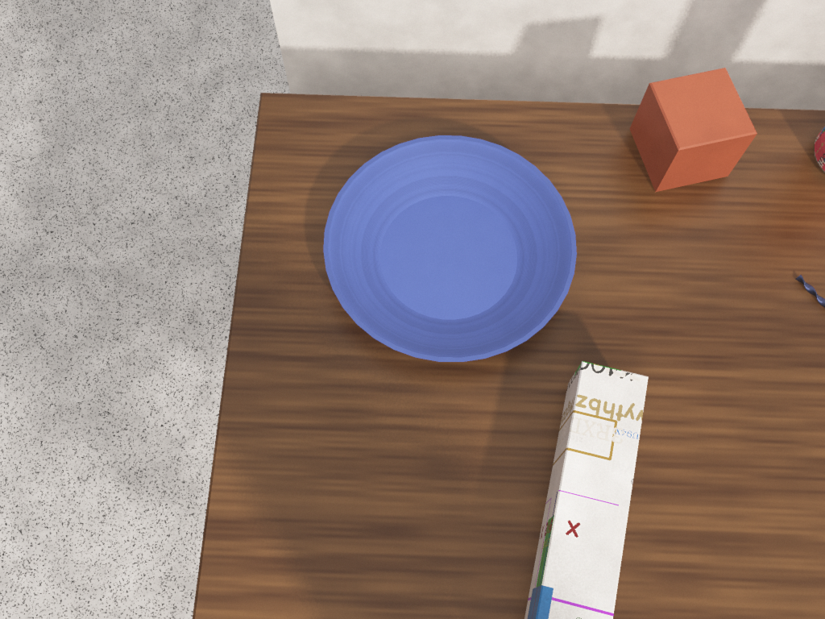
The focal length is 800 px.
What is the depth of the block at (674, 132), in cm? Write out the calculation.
Physical span ≈ 7.6 cm
Opposite edges: (635, 141), (748, 116)
Span in the image = sqrt((748 - 635)^2 + (141 - 116)^2) = 116 px
Depth = focal length * physical span / span in the image = 800 * 7.6 / 116 = 52.4 cm
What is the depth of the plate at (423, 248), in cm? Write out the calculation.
Physical span ≈ 16.2 cm
Opposite edges: (323, 248), (575, 248)
Span in the image = 575 - 323 = 252 px
Depth = focal length * physical span / span in the image = 800 * 16.2 / 252 = 51.4 cm
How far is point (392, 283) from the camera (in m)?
0.527
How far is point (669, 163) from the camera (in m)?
0.525
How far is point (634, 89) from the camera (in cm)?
75.3
